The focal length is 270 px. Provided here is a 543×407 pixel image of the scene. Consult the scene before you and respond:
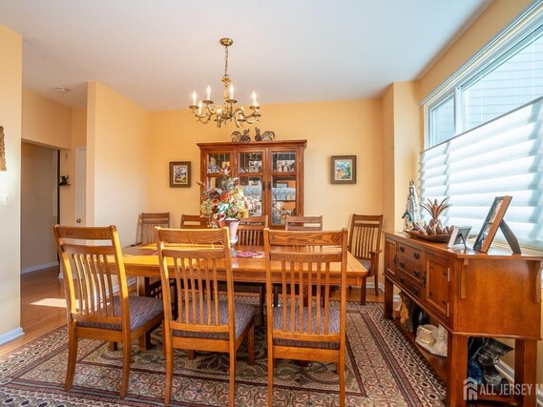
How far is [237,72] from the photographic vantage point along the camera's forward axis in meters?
3.00

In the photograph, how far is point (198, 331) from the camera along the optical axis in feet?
4.84

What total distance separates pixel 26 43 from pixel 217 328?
3039 millimetres

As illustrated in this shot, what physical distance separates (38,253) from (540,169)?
6.32 metres

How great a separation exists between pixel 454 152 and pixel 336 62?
4.74ft

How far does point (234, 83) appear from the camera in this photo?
325 centimetres

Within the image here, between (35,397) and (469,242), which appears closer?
(35,397)

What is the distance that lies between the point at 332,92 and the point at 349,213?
1.66 meters

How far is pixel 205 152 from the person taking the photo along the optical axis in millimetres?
3723

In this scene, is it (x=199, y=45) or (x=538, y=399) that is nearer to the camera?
(x=538, y=399)

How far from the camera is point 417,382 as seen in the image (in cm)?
177

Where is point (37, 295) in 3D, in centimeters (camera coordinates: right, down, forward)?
(-291, 115, 319)

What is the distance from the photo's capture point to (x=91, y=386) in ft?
5.30

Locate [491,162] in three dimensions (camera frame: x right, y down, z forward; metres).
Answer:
(1.58, -0.30, 2.01)

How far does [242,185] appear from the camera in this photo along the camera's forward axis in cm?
371

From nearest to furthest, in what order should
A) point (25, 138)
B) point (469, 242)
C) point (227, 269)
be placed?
point (227, 269)
point (469, 242)
point (25, 138)

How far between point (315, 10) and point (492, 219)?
73.1 inches

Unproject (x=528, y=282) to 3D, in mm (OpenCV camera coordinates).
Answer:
(1306, 405, 1440)

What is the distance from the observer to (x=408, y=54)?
2715 millimetres

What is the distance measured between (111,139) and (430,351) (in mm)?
4001

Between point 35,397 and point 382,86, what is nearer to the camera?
point 35,397

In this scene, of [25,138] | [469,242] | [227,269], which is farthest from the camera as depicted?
[25,138]

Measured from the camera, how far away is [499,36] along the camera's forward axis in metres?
1.97
